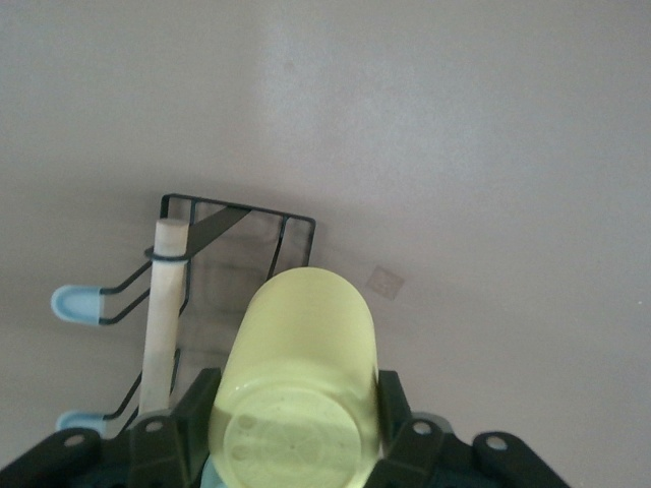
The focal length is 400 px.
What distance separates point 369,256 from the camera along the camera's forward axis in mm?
353

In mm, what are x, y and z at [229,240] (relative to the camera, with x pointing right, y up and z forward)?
(-87, 5, 349)

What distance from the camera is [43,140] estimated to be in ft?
1.084

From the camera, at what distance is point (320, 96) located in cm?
32.5

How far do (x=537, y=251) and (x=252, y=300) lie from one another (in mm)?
277

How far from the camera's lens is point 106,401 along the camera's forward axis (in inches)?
15.04

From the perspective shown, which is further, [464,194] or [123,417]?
[464,194]

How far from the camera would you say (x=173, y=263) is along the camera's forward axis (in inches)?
6.83

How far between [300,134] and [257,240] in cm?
9.9

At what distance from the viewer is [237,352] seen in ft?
0.469

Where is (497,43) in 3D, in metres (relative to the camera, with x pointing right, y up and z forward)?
(0.138, 0.165, 0.317)

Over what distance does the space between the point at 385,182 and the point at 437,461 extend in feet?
0.861

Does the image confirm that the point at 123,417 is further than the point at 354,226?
No

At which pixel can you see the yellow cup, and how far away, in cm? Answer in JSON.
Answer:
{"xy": [298, 381], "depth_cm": 12.1}

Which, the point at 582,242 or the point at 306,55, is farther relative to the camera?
the point at 582,242

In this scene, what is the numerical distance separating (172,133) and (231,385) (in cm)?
26.6

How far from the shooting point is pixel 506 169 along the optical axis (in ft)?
1.109

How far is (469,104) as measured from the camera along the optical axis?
32.7 cm
